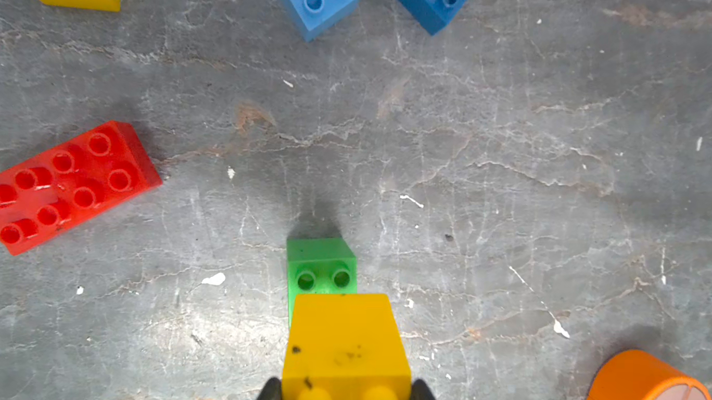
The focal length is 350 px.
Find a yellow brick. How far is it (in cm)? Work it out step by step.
Location: (347, 376)
Edges: (283, 394), (409, 394)
Size in pixels = 409 - 283 = 126 px
Real size ≈ 3.0 cm
Distance from the camera = focal length * real size / size in pixels = 350 * 3.0 / 126 = 8.3 cm
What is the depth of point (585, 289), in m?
0.23
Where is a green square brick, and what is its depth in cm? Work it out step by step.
Location: (320, 259)
Edges: (287, 282), (356, 280)
Size in pixels = sqrt((356 - 287)^2 + (282 - 280)^2) = 69 px
Real size ≈ 3.1 cm
Distance from the camera = focal length * real size / size in pixels = 350 * 3.1 / 69 = 15.7 cm
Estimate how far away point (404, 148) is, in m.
0.20
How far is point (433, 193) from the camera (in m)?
0.20
